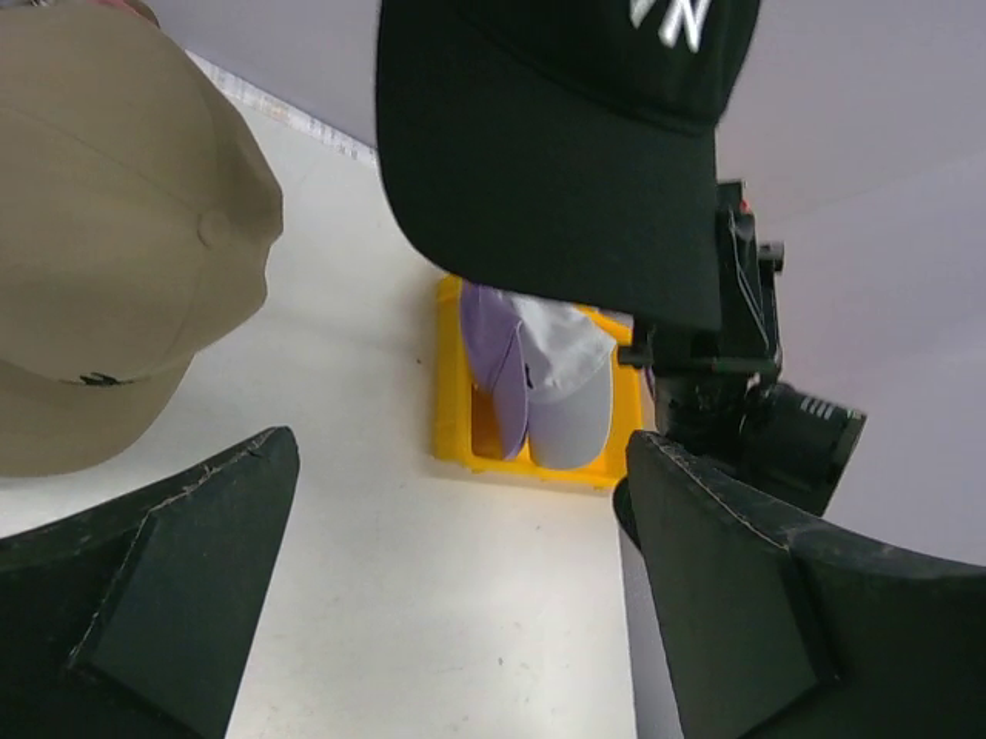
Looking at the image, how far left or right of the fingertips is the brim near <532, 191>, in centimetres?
2.1 right
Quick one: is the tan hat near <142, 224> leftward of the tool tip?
Yes.
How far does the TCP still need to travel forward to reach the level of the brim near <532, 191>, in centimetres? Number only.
8.2
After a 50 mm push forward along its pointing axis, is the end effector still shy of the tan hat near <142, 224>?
Yes.
